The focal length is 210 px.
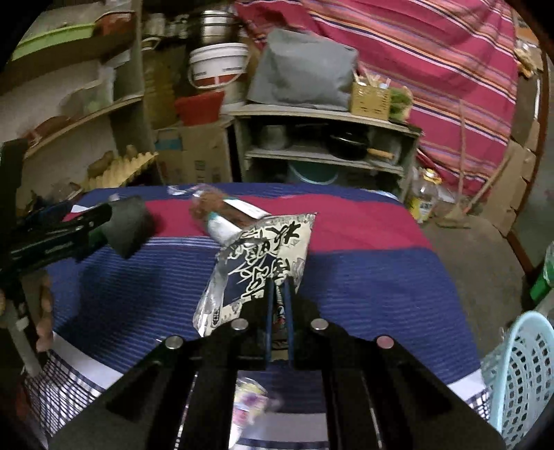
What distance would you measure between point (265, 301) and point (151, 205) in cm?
32.0

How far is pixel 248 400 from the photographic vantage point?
0.391ft

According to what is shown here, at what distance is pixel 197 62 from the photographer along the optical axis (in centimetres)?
74.3

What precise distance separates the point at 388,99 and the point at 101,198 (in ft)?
3.163

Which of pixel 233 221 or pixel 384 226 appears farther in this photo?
pixel 384 226

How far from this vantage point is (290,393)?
129 millimetres

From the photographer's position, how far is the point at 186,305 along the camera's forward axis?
192mm

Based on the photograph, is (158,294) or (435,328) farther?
(158,294)

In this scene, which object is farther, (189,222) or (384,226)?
(189,222)

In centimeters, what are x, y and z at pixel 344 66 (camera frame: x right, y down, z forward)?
(25.4, -61.6, 61.6)

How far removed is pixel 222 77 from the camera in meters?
0.789

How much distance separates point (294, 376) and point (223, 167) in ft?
2.464

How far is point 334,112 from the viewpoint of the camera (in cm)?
72.1

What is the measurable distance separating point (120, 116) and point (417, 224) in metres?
1.113

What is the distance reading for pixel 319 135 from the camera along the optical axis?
95.0 centimetres

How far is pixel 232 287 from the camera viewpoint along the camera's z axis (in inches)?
5.30

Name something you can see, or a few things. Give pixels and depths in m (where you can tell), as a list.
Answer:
- worktop (364, 277): 0.208 m
- pale blue basket (519, 374)

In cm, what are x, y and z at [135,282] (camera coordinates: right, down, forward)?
(-17.1, 6.7, 21.0)
